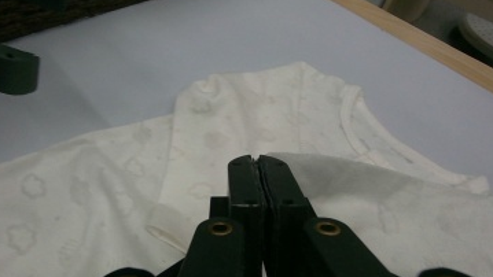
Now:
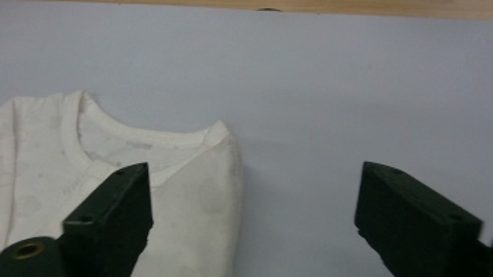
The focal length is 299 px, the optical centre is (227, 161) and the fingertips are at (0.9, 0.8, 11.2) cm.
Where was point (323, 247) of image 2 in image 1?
out of view
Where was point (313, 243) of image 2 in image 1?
out of view
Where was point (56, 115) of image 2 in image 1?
[335, 95]
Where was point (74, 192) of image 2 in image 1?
[352, 164]
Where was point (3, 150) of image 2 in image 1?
[293, 98]
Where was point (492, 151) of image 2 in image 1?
out of view
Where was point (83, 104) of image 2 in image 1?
[356, 98]
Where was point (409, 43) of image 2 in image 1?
out of view
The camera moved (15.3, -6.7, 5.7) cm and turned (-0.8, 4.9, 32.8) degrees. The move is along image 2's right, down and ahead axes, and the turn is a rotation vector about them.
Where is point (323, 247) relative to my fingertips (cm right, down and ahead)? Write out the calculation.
Same point in image 1: out of view, so can't triangulate
Estimated depth ≈ 14.1 cm
Right of the camera = (x − centre x) × depth ÷ focal length = (323 − 227) × 14.1 ÷ 299 = 4.5 cm
Down from the camera = (y − centre y) × depth ÷ focal length = (247 − 161) × 14.1 ÷ 299 = 4.1 cm
From the fingertips = (right, down, depth) − fingertips = (4.5, 4.1, 14.1) − (0.9, 0.8, 11.2) = (3.6, 3.3, 2.9) cm
Between the fingers? no
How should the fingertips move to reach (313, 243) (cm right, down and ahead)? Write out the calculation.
Same point in image 1: out of view, so can't triangulate
Estimated depth ≈ 14.2 cm
Right of the camera = (x − centre x) × depth ÷ focal length = (313 − 227) × 14.2 ÷ 299 = 4.1 cm
Down from the camera = (y − centre y) × depth ÷ focal length = (243 − 161) × 14.2 ÷ 299 = 3.9 cm
From the fingertips = (right, down, depth) − fingertips = (4.1, 3.9, 14.2) − (0.9, 0.8, 11.2) = (3.2, 3.1, 3.0) cm
Between the fingers? no
